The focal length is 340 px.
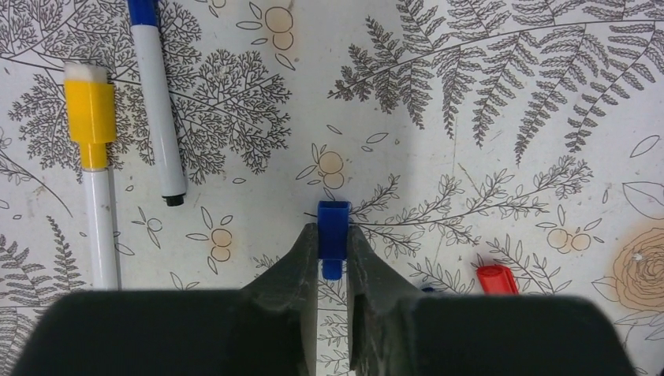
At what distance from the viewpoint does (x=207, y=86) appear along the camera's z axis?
0.141m

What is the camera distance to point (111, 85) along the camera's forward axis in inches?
5.51

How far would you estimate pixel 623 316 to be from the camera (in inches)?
6.08

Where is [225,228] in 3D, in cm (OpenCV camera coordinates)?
(-4.8, 1.9, 15.5)

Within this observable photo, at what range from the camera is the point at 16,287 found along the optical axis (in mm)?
168

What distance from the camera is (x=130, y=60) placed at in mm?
140

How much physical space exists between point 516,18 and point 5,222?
0.240 meters

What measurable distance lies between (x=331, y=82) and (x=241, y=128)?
42mm

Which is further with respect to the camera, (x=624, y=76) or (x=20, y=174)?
(x=20, y=174)

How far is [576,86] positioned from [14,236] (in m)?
0.257

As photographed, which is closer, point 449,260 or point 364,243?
point 364,243

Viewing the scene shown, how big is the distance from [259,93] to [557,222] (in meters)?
0.139

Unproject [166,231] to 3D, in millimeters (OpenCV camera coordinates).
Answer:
(-76, 20, 157)

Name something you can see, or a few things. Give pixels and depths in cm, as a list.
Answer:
- small blue cap (333,228): 14.3 cm
- blue-capped pen (157,102): 13.6 cm
- red cap (495,279): 14.4 cm
- yellow-capped pen (93,157): 14.1 cm

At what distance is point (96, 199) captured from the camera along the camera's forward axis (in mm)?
146

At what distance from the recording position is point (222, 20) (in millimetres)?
135

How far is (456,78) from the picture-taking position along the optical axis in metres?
0.135

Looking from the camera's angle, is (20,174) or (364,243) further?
(20,174)
